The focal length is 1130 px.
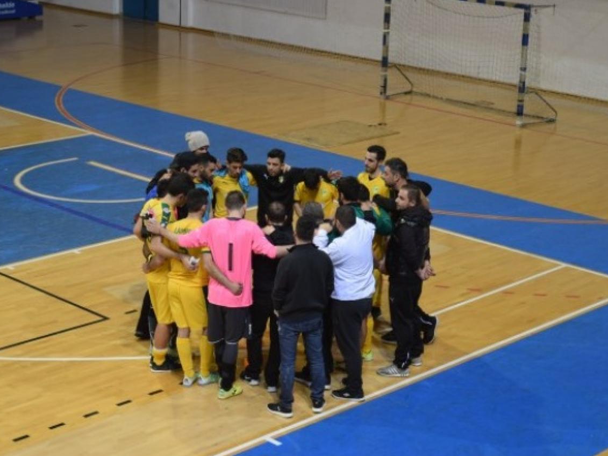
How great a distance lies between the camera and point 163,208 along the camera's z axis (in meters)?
11.3

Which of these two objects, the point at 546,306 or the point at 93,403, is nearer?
the point at 93,403

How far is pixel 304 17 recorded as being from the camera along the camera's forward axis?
103 feet

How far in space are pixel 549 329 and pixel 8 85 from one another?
16.8m

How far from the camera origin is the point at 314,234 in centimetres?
1070

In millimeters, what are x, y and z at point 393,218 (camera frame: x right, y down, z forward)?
(954, -100, 12014)

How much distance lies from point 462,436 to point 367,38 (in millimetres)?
20917

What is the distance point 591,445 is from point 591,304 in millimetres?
3765

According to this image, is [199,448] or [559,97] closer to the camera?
[199,448]

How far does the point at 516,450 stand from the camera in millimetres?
10358

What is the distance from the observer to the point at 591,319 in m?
13.5

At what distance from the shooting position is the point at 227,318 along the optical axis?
1090 cm

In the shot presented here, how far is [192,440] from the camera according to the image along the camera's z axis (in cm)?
1030

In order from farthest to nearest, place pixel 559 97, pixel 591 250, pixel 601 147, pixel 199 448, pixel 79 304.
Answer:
pixel 559 97 → pixel 601 147 → pixel 591 250 → pixel 79 304 → pixel 199 448

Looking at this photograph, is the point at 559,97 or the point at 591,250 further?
the point at 559,97

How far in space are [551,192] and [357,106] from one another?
707 cm

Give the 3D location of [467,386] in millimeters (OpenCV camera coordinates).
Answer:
(1681, 1628, 11623)

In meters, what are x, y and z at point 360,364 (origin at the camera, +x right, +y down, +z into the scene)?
(0.56, 1.34, 11.09)

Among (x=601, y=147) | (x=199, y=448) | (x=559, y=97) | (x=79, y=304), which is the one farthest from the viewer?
(x=559, y=97)

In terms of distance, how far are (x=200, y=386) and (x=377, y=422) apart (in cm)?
189

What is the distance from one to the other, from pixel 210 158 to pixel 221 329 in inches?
81.8

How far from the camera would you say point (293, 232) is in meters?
11.6

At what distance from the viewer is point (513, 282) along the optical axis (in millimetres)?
14614
